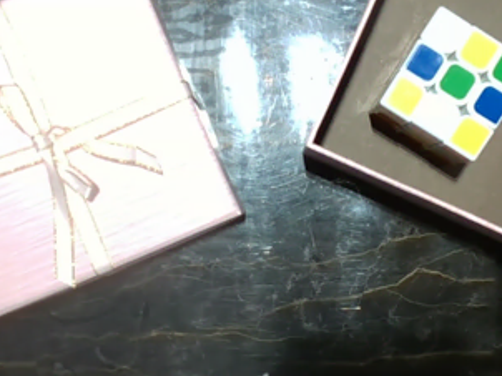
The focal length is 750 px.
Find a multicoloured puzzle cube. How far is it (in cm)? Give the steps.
Location: (459, 82)
Endpoints: (407, 60), (501, 119)
Apparent span = √((501 - 407)² + (119 - 60)²) = 111 px
Physical span ≈ 5.4 cm
Distance from the camera = focal length · physical span / apparent span = 750 · 5.4 / 111 = 36.5 cm
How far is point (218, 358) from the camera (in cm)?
42.6
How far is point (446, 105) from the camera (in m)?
0.365
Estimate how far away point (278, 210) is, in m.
0.424
